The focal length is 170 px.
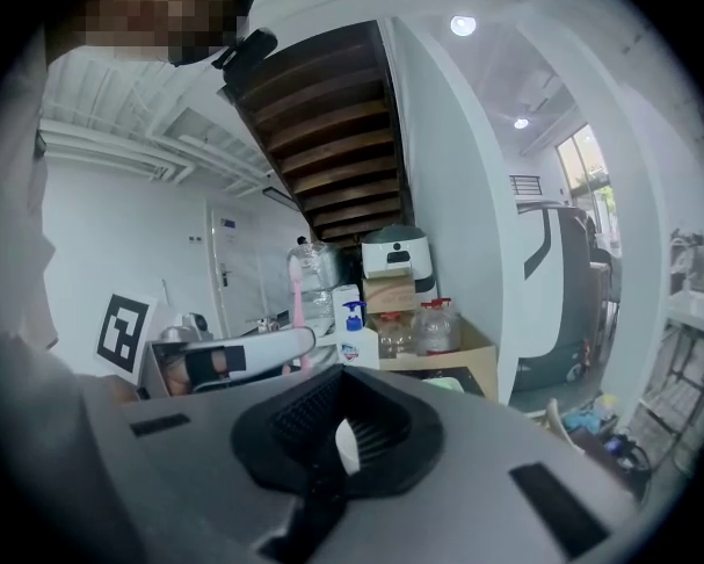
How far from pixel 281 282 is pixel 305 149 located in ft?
8.295

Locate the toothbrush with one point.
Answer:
(296, 316)

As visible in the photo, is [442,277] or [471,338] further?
[442,277]

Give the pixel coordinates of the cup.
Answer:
(347,448)

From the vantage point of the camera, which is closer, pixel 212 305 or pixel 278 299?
pixel 212 305

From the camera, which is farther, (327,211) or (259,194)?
(259,194)

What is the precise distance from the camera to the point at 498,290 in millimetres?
509

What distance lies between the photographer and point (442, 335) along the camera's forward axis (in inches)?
33.18

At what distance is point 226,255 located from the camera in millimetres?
2244

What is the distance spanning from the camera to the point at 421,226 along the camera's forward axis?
69.73 inches

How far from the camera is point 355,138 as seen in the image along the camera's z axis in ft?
4.482

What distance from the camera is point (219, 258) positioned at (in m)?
2.129

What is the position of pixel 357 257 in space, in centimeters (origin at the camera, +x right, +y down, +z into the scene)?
(6.9, -29.9, 207.8)

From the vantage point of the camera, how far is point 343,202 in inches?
78.57

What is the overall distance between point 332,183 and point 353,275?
1.021 meters

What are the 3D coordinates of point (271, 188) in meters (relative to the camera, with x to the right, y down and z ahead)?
(-1.274, -1.487, 2.458)

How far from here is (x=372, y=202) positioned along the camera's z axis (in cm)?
204.7

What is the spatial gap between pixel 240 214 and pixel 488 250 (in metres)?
3.233

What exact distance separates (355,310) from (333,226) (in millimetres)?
2218
